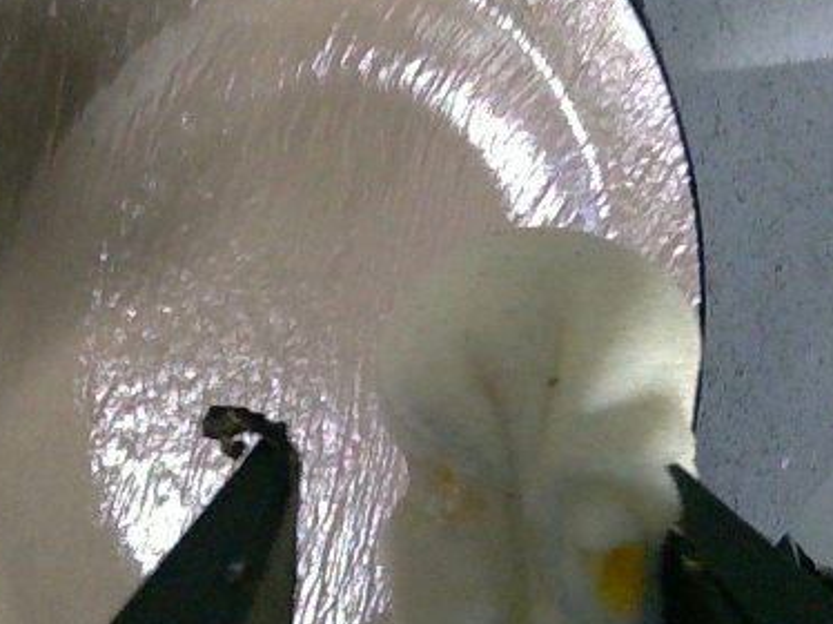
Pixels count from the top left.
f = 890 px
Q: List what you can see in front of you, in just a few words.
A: pale lobed object, shiny round plate, grey speckled surface, dark gripper fingers
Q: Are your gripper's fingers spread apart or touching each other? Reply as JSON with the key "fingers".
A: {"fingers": "spread apart"}
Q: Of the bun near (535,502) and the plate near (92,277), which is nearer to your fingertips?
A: the bun
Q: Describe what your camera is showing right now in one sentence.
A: A pale, rounded, lobed object with yellow-orange patches sits over a shiny, round, plate-like surface on a speckled grey background, with dark gripper fingers reaching in from the bottom.
